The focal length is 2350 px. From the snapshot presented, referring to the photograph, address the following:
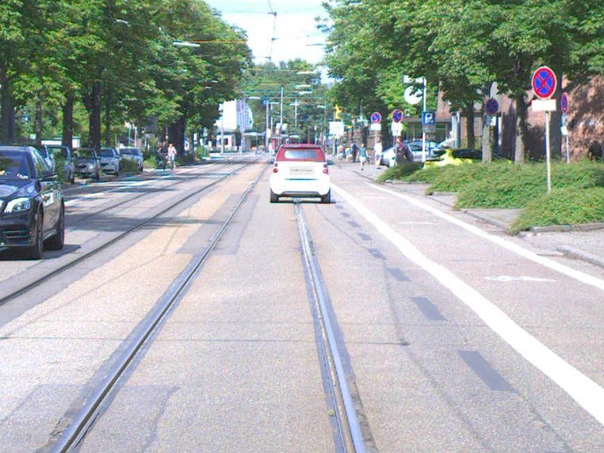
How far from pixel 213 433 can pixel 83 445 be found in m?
0.88

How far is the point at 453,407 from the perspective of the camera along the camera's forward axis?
13.6 metres

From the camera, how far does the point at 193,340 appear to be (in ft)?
59.4

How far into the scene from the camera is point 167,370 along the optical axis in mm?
15739

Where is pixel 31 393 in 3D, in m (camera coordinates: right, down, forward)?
(-1.63, 1.00, 14.15)

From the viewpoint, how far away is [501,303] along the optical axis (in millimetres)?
22646

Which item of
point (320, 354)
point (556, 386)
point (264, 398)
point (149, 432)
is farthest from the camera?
point (320, 354)

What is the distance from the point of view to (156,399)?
546 inches

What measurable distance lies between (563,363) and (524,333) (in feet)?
8.56

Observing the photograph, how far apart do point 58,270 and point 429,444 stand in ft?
53.3

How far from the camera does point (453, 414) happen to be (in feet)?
43.8

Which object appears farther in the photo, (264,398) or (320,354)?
(320,354)

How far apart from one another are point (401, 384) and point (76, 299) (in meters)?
8.35

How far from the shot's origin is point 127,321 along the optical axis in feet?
65.5

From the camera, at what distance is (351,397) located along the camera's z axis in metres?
14.4

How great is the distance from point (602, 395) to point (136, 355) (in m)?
3.82

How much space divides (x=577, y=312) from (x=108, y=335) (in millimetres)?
5322

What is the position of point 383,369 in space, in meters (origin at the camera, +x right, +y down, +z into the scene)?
(0.55, 0.96, 15.95)

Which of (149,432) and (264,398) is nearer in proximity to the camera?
(149,432)

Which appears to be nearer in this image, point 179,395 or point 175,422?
point 175,422

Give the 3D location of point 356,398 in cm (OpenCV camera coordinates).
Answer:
(33, 104, 1439)

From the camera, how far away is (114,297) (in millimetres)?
22957

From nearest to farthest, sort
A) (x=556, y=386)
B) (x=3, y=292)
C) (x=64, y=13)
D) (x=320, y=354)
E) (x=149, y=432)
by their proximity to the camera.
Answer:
1. (x=149, y=432)
2. (x=556, y=386)
3. (x=320, y=354)
4. (x=3, y=292)
5. (x=64, y=13)
